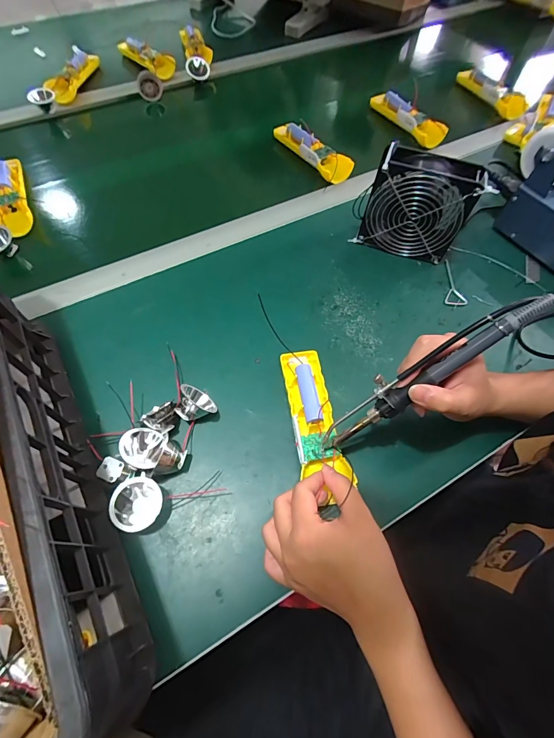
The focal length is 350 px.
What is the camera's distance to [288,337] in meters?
0.43

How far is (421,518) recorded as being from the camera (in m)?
0.33

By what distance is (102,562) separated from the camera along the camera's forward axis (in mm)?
304

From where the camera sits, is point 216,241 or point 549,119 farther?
point 549,119

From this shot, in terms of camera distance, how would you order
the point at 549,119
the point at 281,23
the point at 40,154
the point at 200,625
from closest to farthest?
the point at 200,625 → the point at 549,119 → the point at 40,154 → the point at 281,23

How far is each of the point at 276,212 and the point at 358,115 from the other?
2.306 feet

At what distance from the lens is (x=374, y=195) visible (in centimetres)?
43.8

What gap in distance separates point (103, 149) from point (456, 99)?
2.322ft

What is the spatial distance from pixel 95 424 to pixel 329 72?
93.2 cm

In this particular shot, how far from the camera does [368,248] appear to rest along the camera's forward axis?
50.1 centimetres

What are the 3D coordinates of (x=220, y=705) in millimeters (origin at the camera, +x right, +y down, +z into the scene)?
(-63, 377, 397)

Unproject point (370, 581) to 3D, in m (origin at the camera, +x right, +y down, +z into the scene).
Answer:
(0.066, 0.152, 0.253)

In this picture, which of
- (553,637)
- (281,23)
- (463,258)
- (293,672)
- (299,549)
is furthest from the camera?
(281,23)

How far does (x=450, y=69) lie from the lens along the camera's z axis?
0.85 metres

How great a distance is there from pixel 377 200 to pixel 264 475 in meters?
0.36

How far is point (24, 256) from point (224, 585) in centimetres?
50.1

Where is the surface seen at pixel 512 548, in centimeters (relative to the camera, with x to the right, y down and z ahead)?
(16.3, 12.4, 24.6)

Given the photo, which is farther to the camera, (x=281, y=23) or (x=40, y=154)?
(x=281, y=23)

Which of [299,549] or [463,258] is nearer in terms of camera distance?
[299,549]

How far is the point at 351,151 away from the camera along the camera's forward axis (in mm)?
1146

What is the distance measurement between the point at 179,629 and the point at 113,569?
0.246ft

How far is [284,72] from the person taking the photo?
0.80 metres

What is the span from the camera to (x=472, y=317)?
1.478 ft
